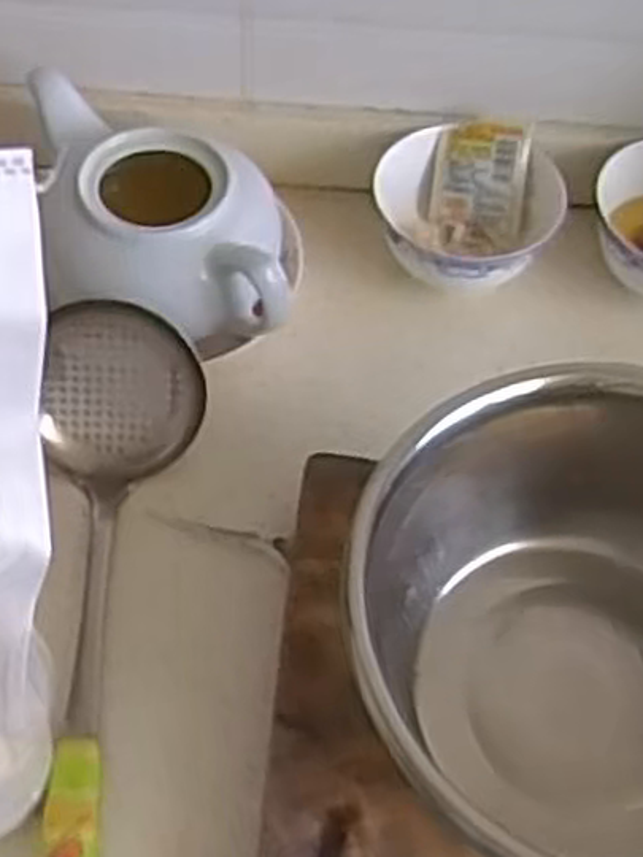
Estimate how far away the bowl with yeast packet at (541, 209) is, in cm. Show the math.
Edges: (374, 204), (568, 204)
True size ≈ 12.0 cm
Apparent size = 568 − 374 = 194 px
Focal length ≈ 1150 px
Depth = focal length × true size / apparent size = 1150 × 12.0 / 194 = 71.1 cm
